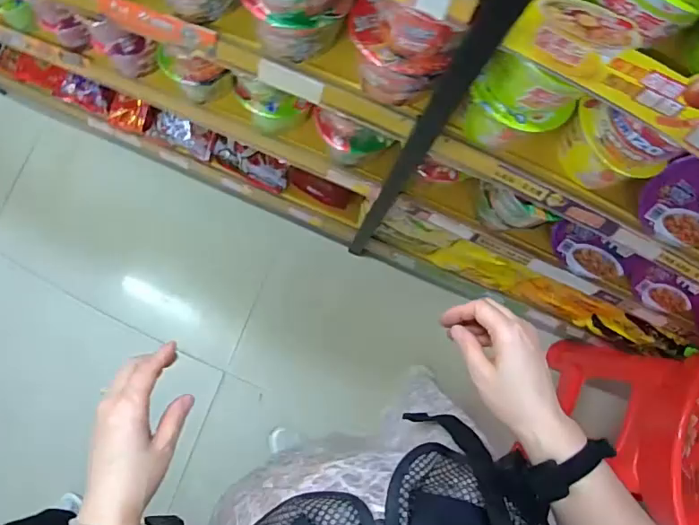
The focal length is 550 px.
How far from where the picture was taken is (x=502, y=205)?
32.86 inches

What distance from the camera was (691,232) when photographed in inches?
27.79

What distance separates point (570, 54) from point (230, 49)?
460 mm

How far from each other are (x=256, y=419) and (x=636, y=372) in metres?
0.921

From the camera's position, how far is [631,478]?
97.0cm

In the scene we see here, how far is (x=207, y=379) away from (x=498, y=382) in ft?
3.500

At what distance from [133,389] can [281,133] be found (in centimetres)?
66.2

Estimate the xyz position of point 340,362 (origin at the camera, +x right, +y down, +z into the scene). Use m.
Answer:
(-0.024, 0.255, 1.387)

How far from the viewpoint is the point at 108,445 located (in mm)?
374

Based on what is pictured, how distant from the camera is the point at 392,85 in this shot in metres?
0.643

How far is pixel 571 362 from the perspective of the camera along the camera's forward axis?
4.482ft

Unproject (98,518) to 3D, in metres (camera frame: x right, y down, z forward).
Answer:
(-0.191, 0.196, 0.356)

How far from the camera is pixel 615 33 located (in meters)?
0.402

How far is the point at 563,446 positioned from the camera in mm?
396

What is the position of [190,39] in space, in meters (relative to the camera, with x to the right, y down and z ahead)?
(-0.228, -0.309, 0.710)

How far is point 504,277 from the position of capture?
4.061 ft

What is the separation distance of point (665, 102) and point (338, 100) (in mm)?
430
